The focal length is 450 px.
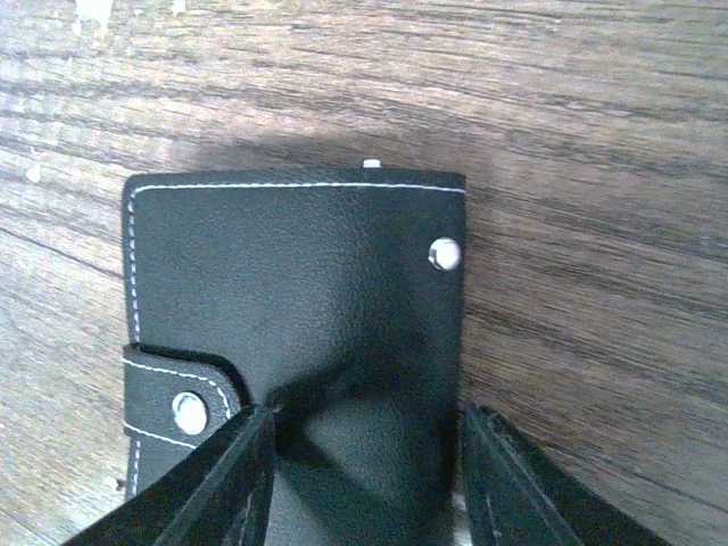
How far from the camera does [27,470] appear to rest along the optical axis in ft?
0.50

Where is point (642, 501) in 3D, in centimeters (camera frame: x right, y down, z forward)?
(5.6, 4.5, 8.8)

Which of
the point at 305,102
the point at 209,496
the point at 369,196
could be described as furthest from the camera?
the point at 305,102

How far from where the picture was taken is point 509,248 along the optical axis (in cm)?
9.4

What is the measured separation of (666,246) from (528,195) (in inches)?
1.07

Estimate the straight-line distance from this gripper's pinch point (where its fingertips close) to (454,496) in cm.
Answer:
2.4

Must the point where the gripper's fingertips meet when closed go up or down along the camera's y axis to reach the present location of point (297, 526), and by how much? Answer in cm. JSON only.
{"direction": "down", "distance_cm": 1.9}

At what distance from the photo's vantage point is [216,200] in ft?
0.31

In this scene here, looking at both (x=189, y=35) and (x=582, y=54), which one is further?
(x=189, y=35)

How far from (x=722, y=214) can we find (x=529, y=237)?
3.4 cm

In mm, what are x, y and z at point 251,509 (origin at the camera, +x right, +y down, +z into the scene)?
(-17, 36, 68)

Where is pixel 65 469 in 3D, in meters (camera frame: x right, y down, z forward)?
(-0.098, 0.065, 0.146)

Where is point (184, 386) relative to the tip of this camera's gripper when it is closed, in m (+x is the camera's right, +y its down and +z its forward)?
(-0.040, -0.010, 0.002)

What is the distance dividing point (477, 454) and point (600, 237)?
0.161 ft

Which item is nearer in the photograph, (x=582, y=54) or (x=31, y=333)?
(x=582, y=54)

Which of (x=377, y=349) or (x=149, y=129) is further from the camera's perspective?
(x=149, y=129)

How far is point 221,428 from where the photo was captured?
0.08 metres

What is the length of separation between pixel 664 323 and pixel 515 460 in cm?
4.3

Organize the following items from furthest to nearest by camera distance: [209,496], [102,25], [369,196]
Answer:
[102,25]
[369,196]
[209,496]

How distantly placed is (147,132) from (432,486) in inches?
4.67

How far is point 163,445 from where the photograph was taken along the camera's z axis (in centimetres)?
10.1

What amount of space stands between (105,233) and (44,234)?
0.03 m

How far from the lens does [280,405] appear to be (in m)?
0.09

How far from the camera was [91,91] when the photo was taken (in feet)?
0.44

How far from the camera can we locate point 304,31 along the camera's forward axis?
0.353ft

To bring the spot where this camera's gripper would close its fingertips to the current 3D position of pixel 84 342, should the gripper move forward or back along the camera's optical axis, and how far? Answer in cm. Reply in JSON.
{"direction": "forward", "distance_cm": 4.4}

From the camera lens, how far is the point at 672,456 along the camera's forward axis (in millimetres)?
85
